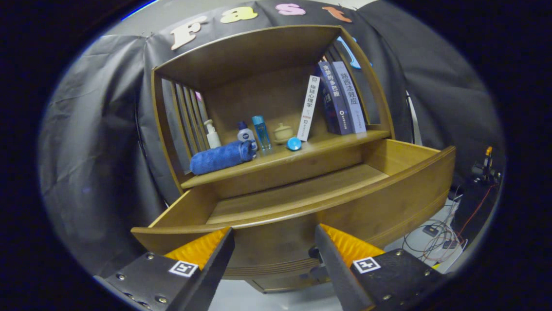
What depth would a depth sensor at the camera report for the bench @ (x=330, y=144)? 336 millimeters
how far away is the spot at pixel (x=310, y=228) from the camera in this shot 133 millimeters
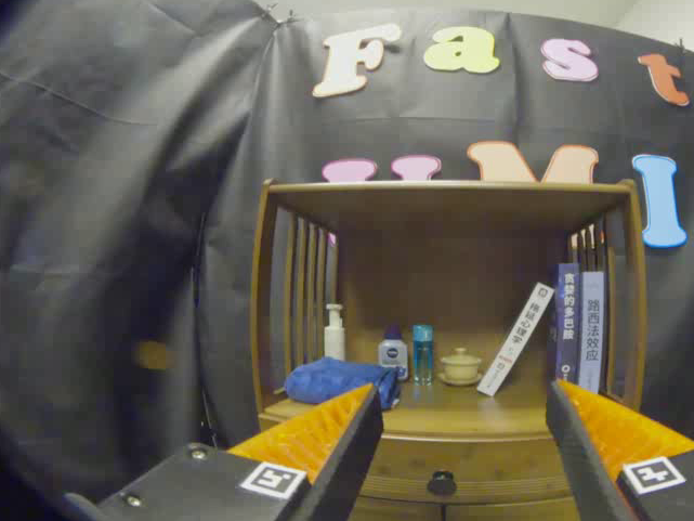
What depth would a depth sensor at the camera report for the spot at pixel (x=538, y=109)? 806 millimeters
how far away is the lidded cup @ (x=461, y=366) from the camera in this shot 620 millimeters
